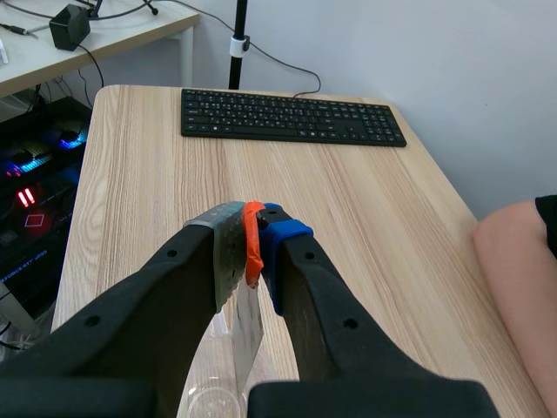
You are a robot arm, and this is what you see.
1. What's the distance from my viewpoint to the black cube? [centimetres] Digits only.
61.8
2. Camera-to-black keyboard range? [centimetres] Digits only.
57.8
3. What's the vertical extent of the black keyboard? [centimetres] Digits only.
1.7
